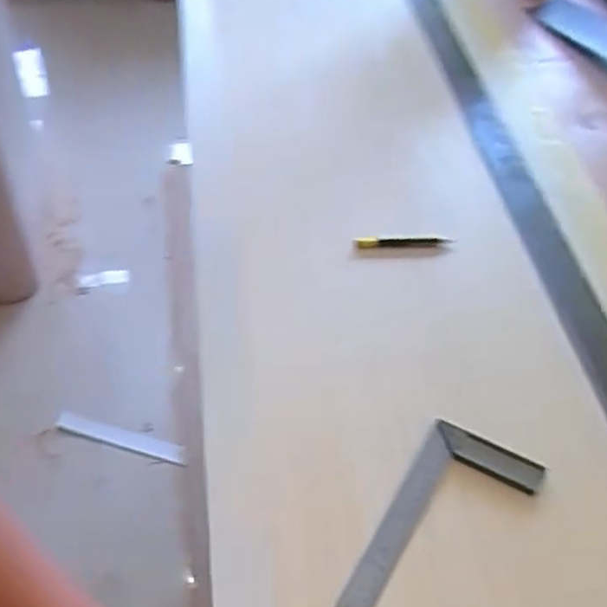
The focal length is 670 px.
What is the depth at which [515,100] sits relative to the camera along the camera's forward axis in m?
1.00

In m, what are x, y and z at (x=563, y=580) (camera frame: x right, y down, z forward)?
(0.200, 0.219, 0.522)

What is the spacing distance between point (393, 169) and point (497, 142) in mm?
672

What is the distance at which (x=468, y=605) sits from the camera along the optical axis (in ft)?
1.65

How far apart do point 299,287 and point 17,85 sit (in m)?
1.47

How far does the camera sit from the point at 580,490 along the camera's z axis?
1.900 feet

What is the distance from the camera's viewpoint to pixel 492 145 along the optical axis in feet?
3.16

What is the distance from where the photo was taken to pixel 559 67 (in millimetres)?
1150

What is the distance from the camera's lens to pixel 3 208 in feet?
5.17

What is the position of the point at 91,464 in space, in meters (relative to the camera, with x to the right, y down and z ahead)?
(-0.484, 0.369, 1.445)

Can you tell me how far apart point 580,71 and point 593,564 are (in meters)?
0.85

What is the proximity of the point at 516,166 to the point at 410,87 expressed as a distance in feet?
1.76

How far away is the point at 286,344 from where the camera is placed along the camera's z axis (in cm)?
208.1

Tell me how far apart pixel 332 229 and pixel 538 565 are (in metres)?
1.35

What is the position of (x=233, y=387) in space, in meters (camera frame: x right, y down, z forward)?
(-0.234, 0.282, 2.136)

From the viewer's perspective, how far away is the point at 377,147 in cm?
159.1

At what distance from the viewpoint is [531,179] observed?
88.6 cm

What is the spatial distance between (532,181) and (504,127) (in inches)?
4.04
